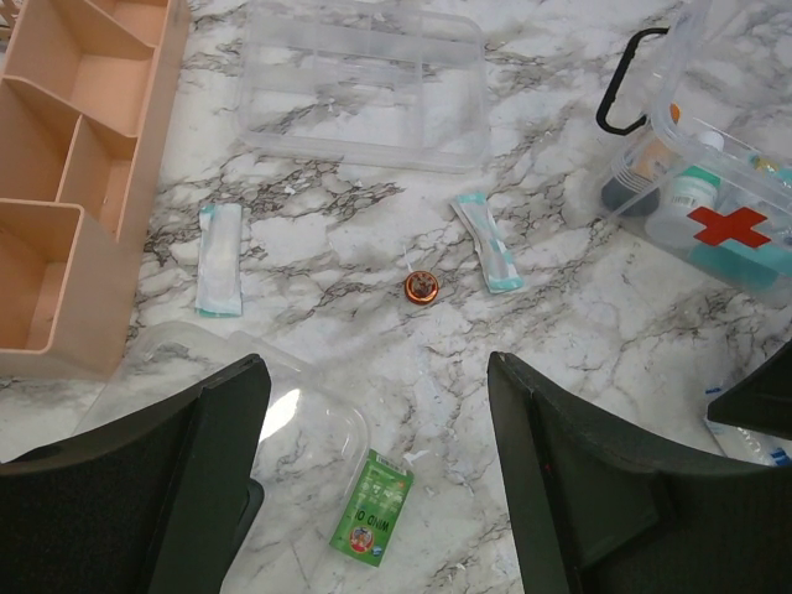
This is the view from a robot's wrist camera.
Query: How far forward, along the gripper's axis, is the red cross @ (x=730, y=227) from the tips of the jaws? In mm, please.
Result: 202 mm more.
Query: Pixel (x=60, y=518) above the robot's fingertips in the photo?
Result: No.
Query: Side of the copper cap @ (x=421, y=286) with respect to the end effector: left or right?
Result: right
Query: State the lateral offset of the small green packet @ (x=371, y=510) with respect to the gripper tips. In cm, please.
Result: 1.1 cm left, approximately.
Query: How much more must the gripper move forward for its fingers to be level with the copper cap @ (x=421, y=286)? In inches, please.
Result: 6.5 in ahead.
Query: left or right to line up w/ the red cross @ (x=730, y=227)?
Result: Right!
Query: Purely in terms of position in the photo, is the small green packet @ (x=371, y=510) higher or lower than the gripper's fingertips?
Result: The small green packet @ (x=371, y=510) is lower in the photo.
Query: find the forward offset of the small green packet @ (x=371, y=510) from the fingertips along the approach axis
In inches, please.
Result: 0.5 in or so.
